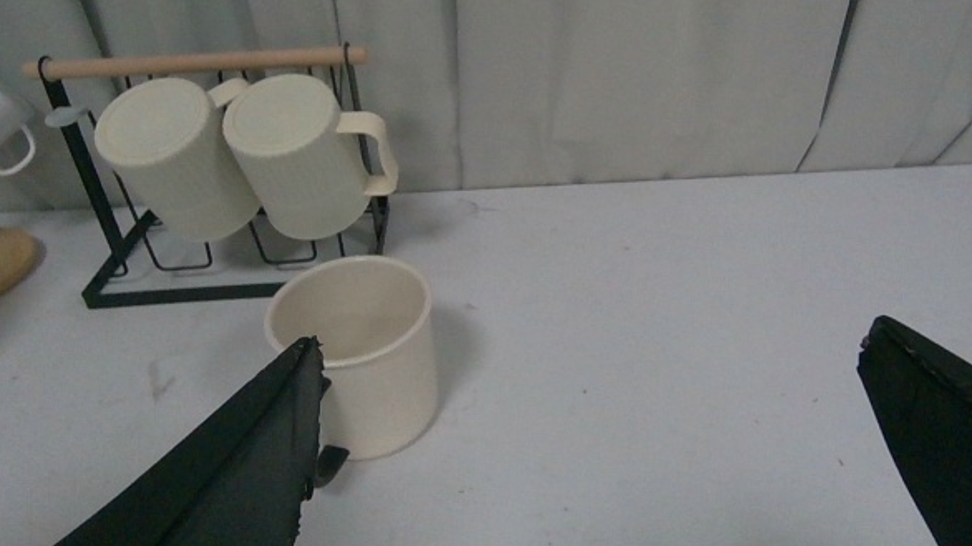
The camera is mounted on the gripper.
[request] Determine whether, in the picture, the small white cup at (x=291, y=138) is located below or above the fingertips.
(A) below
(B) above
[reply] B
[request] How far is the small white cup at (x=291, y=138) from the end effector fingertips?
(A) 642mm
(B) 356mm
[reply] B
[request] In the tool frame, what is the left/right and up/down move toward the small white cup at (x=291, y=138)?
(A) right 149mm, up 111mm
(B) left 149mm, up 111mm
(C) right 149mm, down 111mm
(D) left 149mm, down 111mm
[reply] D
